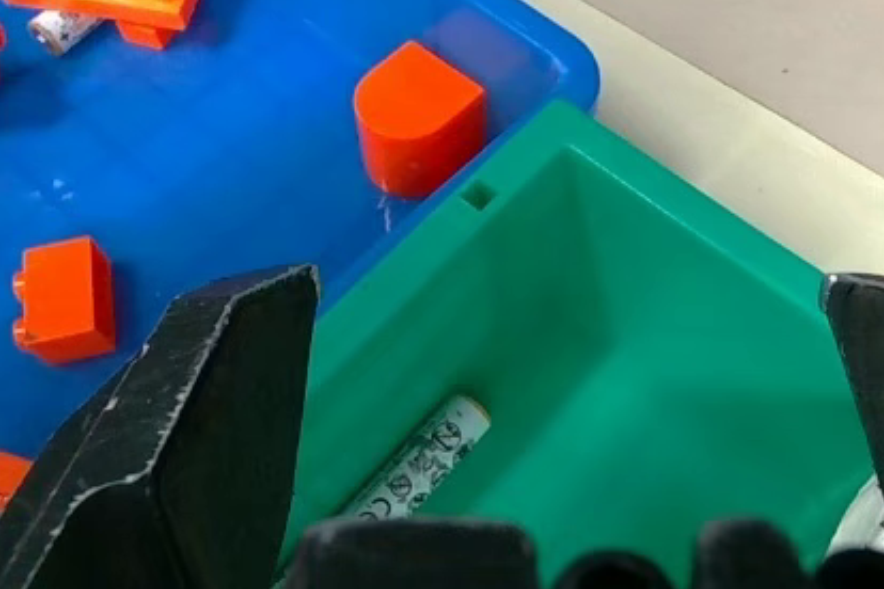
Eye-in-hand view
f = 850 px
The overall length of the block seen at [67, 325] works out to 3.4 cm.
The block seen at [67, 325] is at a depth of 22.3 cm.
